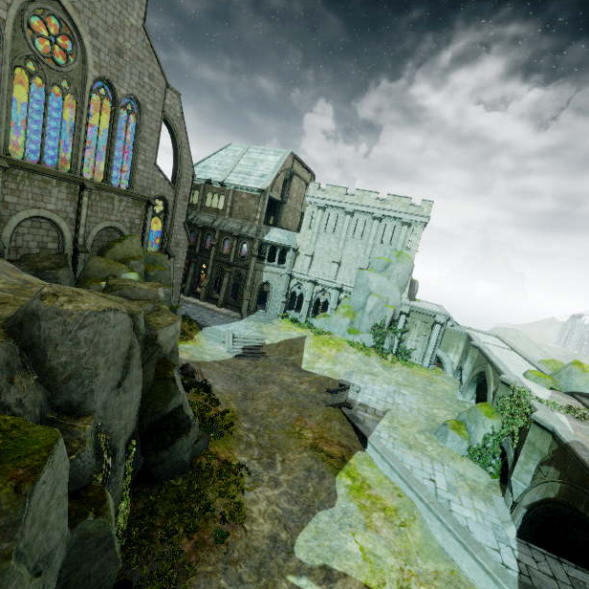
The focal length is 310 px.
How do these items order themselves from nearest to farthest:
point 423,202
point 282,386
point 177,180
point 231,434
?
point 231,434 → point 282,386 → point 177,180 → point 423,202

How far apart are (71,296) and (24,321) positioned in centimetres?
113

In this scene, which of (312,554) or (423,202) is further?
(423,202)

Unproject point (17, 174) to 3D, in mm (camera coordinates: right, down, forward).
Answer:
(-16083, -6990, 17655)

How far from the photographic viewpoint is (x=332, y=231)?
3587cm

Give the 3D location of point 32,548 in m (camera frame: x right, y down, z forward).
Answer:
(-4.20, 4.06, 4.89)

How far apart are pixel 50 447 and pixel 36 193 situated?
19.9 meters

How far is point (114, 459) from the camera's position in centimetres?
937

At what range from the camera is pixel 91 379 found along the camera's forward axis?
8.10 metres

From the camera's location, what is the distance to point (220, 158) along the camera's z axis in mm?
39994

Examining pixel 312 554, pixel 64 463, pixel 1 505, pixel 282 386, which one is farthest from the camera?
pixel 282 386

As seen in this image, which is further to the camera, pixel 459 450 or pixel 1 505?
pixel 459 450

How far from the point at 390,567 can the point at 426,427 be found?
10316 mm

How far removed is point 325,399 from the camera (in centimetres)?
2286

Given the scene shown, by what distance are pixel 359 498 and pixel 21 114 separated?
44.7 meters

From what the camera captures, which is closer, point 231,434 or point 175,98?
point 231,434

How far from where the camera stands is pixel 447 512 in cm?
1342

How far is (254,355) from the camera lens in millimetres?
27564

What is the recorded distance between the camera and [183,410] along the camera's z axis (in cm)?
1318

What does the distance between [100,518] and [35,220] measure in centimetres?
1986

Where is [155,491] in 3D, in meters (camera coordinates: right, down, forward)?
(-5.59, 7.92, 12.29)

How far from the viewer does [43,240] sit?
786 inches

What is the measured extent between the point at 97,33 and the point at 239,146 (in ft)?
71.7
